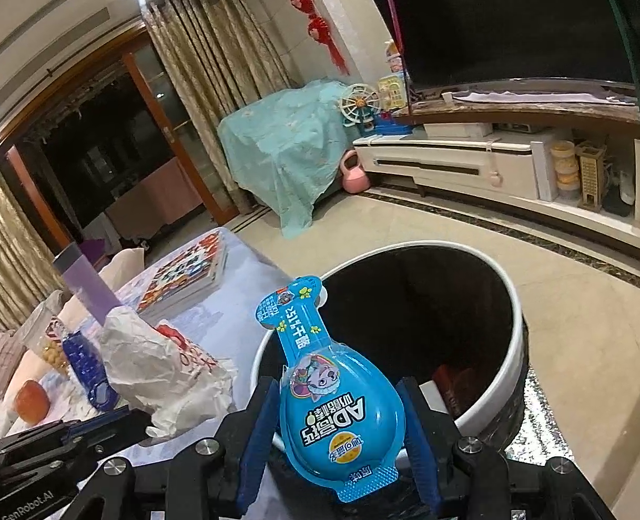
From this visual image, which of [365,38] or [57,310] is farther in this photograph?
[57,310]

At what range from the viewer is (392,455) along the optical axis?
0.279 ft

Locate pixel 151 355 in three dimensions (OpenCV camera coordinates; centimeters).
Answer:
(-8.2, 4.3, 13.6)

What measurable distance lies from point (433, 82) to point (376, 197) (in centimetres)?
74.7

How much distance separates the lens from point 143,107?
9.093 ft

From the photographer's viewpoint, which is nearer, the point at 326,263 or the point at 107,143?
the point at 326,263

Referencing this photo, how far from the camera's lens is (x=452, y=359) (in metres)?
0.287

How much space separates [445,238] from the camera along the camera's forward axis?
1.163 m

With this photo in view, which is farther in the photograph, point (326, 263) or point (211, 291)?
point (326, 263)

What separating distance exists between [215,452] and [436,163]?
1.387 metres

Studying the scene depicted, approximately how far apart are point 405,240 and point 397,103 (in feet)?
2.442

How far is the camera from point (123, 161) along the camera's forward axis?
2.960m

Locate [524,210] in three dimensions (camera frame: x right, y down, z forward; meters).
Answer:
(0.728, -0.200, 0.993)

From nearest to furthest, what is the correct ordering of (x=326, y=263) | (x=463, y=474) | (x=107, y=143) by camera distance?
(x=463, y=474) → (x=326, y=263) → (x=107, y=143)

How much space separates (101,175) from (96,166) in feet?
0.401

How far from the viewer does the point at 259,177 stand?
2009 mm

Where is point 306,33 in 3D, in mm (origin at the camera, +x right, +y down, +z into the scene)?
(-124, -1725, 2018)

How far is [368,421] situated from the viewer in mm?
89

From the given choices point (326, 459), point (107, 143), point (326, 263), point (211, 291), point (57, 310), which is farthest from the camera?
point (107, 143)

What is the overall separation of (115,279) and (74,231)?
6.301 ft

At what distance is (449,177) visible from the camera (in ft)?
4.076

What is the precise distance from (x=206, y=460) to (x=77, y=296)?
22.15 inches

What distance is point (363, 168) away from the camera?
1844mm
